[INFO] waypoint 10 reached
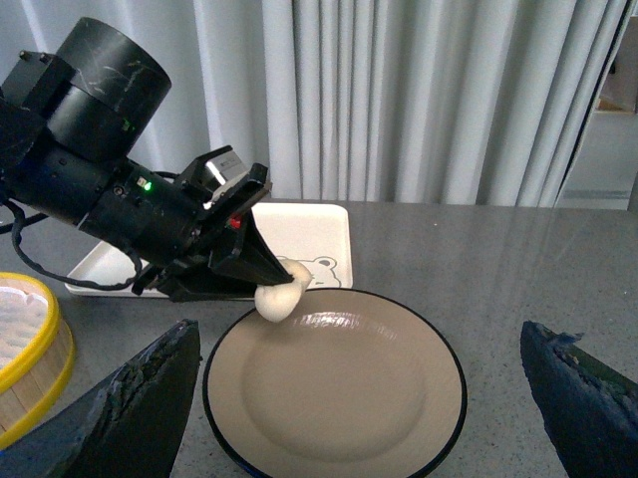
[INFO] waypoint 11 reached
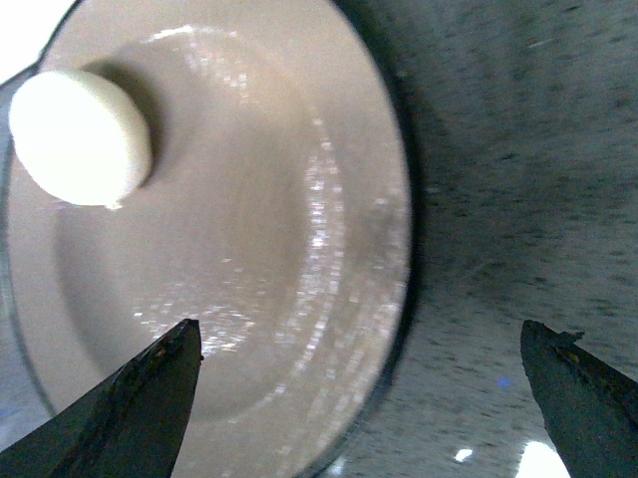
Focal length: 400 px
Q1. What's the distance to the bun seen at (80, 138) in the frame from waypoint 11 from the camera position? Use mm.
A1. 173

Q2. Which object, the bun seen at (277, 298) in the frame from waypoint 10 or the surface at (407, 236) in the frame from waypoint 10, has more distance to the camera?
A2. surface at (407, 236) in the frame from waypoint 10

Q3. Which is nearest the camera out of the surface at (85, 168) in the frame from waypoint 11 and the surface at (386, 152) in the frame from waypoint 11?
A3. surface at (386, 152) in the frame from waypoint 11

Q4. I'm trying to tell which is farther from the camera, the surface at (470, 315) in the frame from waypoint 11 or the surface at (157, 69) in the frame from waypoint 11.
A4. surface at (157, 69) in the frame from waypoint 11

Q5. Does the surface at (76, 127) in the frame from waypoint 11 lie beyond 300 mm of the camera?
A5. No

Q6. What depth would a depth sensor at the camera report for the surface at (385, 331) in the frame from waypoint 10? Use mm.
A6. 407

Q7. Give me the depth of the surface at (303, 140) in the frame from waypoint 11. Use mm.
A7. 150

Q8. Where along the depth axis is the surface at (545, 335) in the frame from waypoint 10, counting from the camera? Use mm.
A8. 91

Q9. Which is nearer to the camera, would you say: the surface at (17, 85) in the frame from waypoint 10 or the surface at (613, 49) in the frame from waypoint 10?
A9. surface at (17, 85) in the frame from waypoint 10

